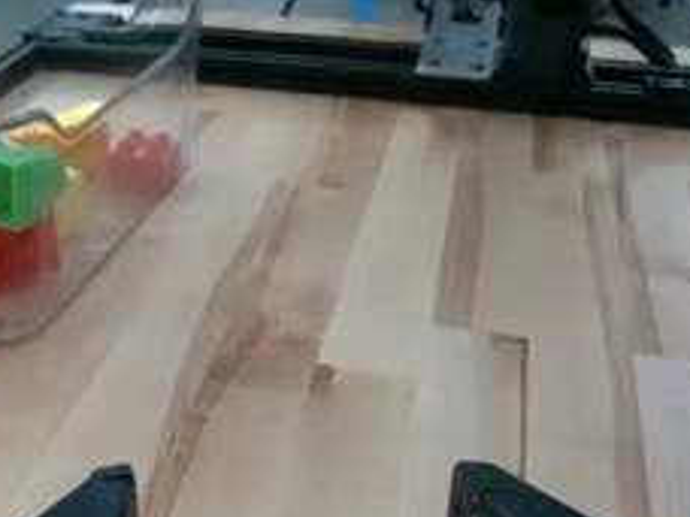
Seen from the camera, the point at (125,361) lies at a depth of 41 cm.
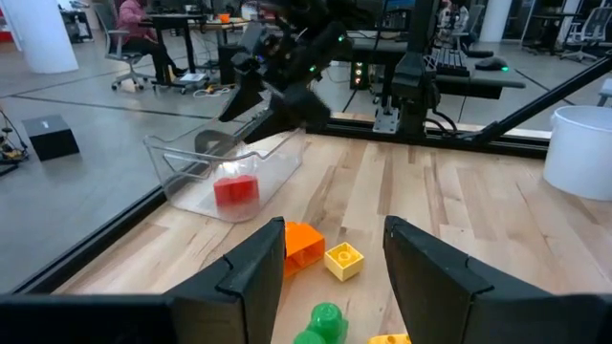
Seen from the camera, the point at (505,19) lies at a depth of 505 cm.
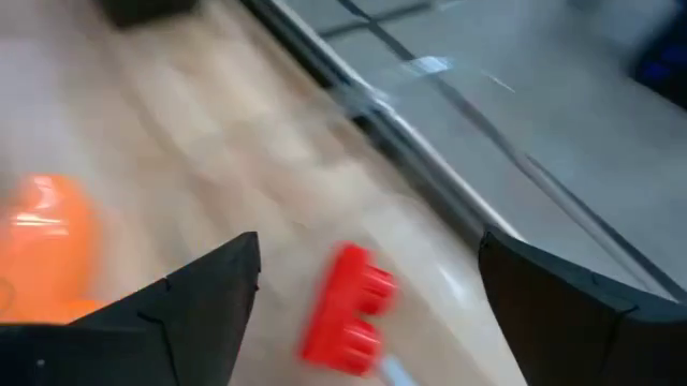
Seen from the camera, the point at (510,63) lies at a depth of 187 cm.
